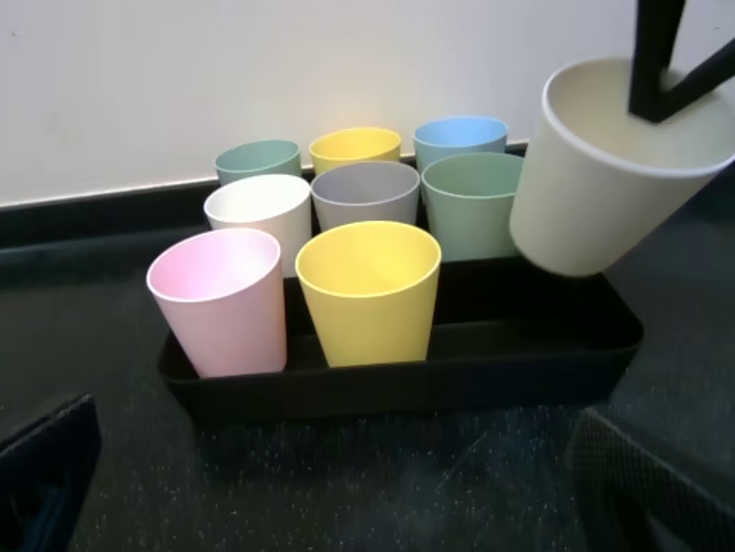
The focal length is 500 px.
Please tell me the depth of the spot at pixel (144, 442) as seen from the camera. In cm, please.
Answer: 27.9
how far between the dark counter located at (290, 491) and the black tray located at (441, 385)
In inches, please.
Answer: 3.8
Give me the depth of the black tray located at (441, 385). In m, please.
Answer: 0.271
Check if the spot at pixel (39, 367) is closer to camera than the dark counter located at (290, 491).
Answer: No
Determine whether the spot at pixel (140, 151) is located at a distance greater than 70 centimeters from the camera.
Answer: No
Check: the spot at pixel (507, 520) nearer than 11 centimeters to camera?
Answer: No
